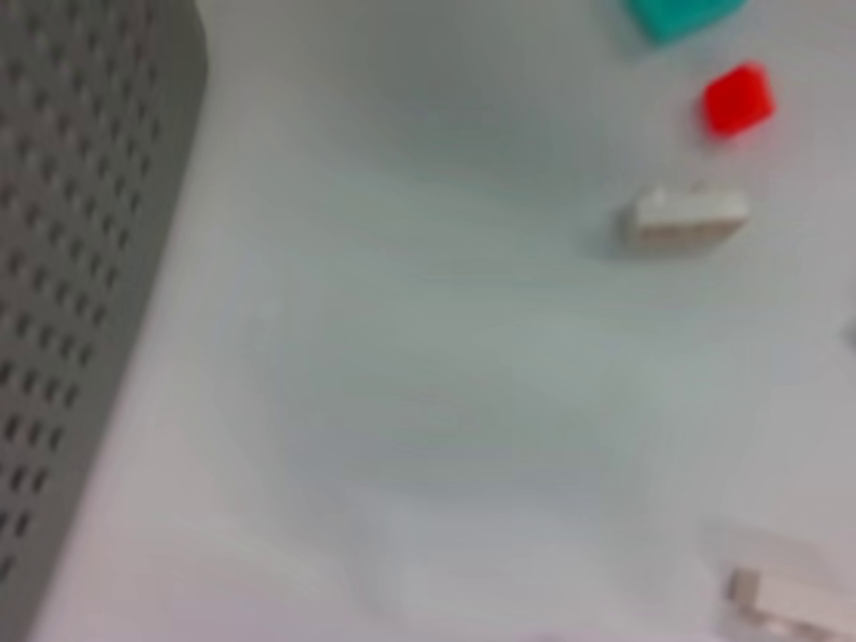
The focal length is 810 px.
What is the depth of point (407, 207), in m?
0.245
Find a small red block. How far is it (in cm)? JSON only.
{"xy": [738, 100], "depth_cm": 24.2}
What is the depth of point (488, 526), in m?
0.221
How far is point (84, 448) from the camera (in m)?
0.212
